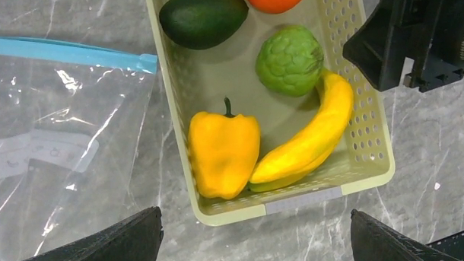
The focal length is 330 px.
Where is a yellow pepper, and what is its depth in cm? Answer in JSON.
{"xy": [222, 134], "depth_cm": 31.1}
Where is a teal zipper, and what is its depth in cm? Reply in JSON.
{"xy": [32, 48], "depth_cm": 27.9}
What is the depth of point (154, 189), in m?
0.367
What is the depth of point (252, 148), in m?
0.325
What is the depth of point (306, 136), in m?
0.338
